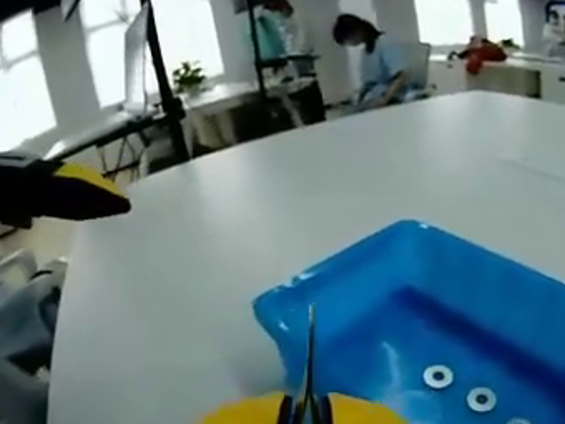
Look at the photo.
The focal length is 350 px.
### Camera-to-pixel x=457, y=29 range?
4.43 m.

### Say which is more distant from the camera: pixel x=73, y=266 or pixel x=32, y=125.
Pixel x=32, y=125.

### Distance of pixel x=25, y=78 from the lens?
3.11 m.

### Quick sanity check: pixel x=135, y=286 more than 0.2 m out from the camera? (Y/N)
Y.

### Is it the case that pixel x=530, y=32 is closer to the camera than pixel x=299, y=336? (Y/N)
N.

